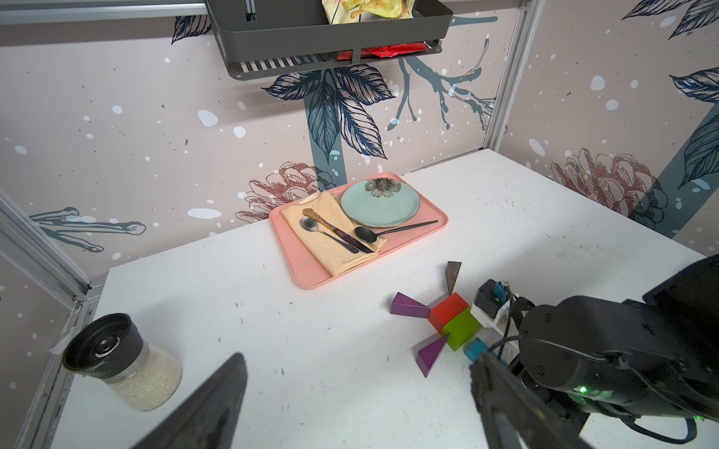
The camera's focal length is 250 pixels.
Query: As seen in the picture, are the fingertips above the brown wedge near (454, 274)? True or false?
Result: False.
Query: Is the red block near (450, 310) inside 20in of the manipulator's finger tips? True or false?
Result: True.
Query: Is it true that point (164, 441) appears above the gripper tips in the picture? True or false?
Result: False.
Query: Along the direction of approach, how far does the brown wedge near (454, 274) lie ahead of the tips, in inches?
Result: 12.2
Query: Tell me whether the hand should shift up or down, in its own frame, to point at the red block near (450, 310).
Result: down
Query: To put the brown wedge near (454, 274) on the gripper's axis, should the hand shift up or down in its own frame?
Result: down
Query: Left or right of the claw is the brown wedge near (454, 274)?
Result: right
